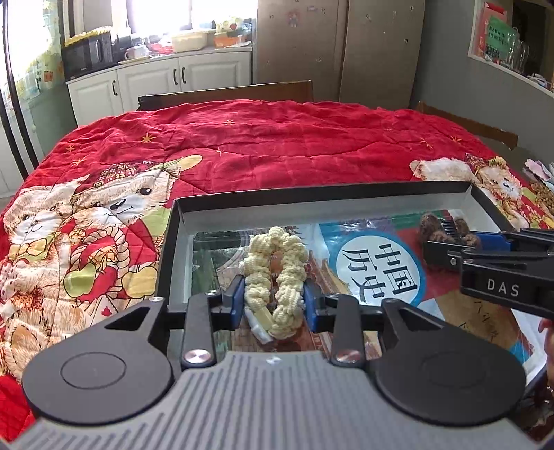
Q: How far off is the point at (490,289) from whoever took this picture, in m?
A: Approximately 0.10m.
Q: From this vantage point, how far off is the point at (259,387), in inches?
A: 2in.
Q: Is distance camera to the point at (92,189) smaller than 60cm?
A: yes
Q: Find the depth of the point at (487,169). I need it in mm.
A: It's roughly 342mm from the lens.
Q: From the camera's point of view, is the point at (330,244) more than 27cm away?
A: no
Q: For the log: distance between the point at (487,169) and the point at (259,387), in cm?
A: It's about 50cm.
